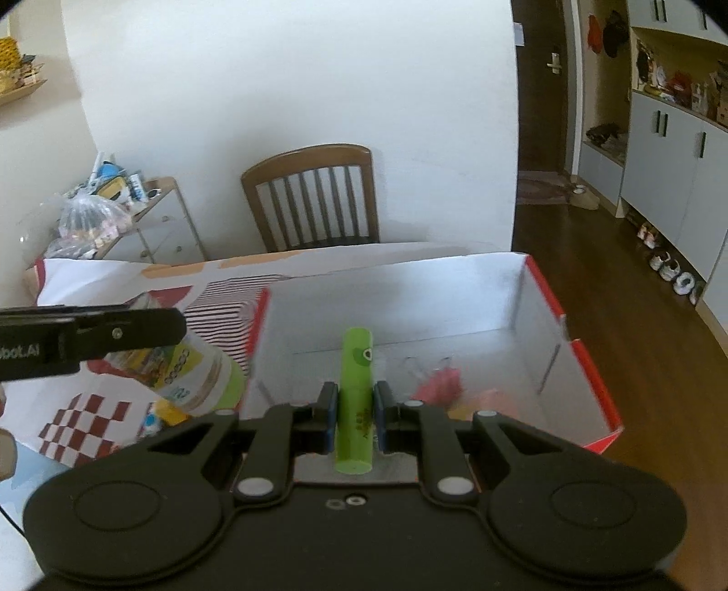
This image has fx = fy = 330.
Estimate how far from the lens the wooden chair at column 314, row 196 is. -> 117.8 cm
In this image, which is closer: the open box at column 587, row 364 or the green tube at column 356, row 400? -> the green tube
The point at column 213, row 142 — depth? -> 104.6 cm
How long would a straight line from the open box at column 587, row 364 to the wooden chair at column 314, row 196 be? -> 111.6 cm
